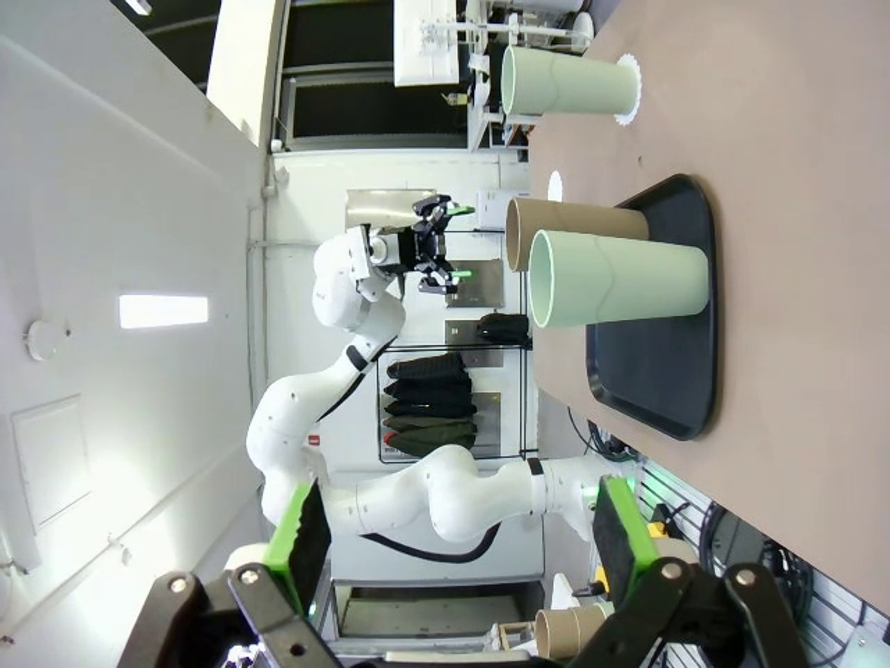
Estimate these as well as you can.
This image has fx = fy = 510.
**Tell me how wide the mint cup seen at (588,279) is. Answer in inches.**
roughly 2.8 in

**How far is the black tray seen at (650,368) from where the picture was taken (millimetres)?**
roughly 552 mm

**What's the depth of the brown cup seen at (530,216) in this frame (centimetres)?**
roughly 52.2 cm

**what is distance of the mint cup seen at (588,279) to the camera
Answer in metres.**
roughly 0.397 m

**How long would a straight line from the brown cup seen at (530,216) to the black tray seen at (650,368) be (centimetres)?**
roughly 22.1 cm

